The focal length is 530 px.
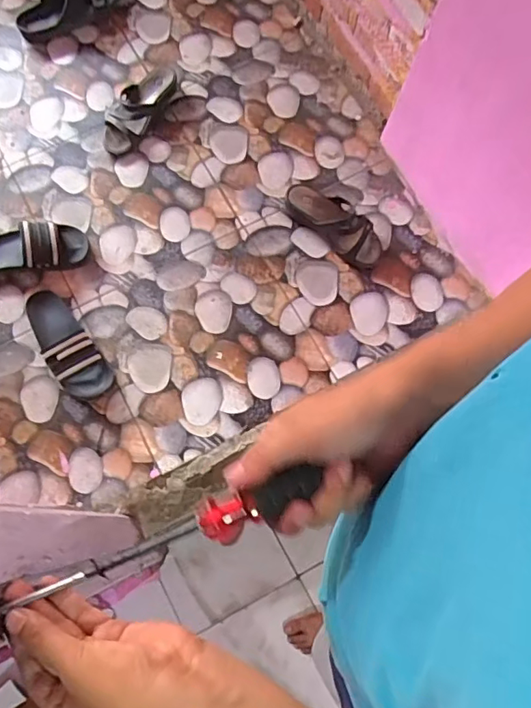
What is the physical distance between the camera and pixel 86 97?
4.047ft

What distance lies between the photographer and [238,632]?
3.940 ft

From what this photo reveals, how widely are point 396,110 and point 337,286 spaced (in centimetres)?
36.6

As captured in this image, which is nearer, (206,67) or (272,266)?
(272,266)

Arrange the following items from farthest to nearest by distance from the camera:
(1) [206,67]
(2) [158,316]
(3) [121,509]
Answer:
(1) [206,67] → (2) [158,316] → (3) [121,509]

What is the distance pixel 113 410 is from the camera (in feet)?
3.373

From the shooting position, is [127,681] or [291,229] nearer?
[127,681]

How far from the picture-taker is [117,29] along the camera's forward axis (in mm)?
1292

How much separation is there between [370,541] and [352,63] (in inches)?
44.93

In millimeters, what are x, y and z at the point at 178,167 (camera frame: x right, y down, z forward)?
(-197, -416, 1198)

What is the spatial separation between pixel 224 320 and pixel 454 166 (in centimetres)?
53.4

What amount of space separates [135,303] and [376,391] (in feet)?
2.730

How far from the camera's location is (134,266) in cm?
112.2

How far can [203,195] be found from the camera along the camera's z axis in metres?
1.173

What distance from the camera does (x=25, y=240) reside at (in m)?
1.072

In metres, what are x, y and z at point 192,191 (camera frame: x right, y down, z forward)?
(-0.163, -0.358, 1.178)

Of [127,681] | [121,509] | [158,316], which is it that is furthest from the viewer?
[158,316]

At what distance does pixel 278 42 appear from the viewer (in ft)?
4.191

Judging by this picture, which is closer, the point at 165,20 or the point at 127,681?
the point at 127,681

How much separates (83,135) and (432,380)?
44.20 inches

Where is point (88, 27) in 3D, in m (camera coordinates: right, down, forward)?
(-0.424, -0.777, 1.269)

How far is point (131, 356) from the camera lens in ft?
3.504

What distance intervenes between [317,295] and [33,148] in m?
0.727
